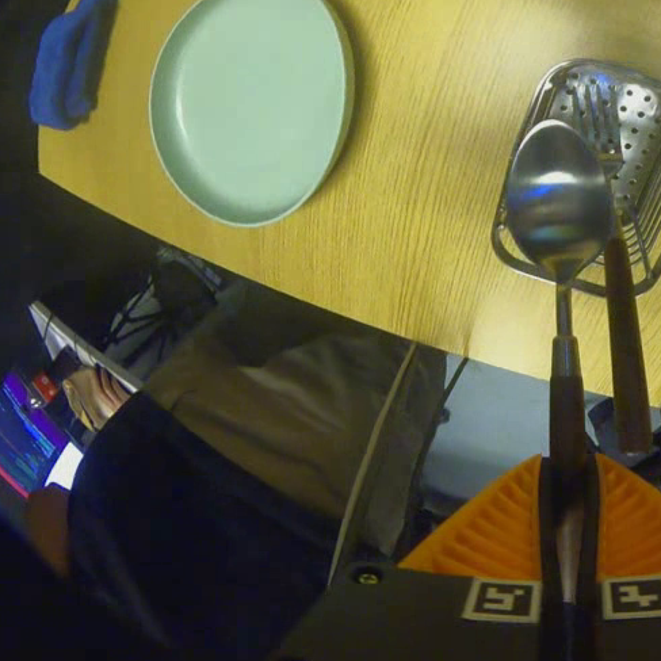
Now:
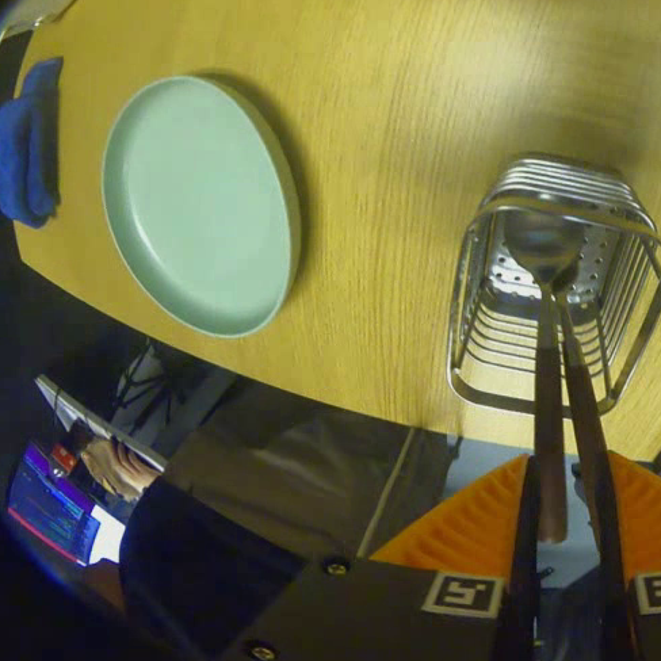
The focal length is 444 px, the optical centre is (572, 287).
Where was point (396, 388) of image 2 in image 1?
[411, 298]
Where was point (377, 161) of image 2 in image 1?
[438, 62]
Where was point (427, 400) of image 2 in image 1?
[440, 313]
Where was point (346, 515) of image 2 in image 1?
[339, 448]
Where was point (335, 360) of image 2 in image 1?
[354, 265]
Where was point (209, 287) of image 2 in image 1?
[237, 178]
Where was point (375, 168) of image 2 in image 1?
[436, 68]
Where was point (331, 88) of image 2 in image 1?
out of view
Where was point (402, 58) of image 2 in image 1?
out of view
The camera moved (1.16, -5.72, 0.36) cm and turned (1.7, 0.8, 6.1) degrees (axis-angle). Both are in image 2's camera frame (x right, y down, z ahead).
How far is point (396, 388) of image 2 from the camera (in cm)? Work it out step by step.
In image 1: (411, 298)
Lens distortion: too large to triangulate
Estimated depth ≈ 31.9 cm
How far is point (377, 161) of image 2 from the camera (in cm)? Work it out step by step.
In image 1: (438, 62)
Lens distortion: too large to triangulate
Estimated depth ≈ 22.7 cm
